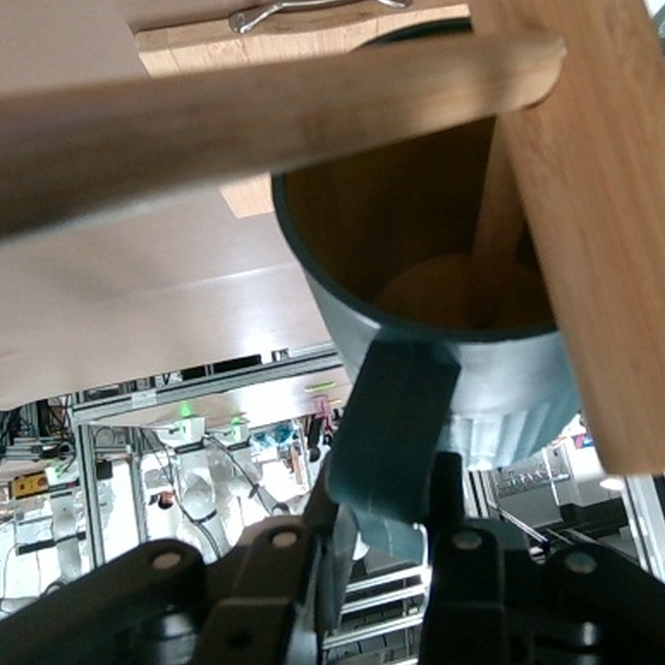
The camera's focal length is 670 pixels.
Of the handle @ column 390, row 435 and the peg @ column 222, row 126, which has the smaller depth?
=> peg
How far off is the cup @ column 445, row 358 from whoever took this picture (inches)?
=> 5.0
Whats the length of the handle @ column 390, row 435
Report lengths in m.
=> 0.031
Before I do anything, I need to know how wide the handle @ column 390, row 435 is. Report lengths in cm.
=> 1.8
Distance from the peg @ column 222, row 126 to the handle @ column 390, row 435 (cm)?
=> 6.9
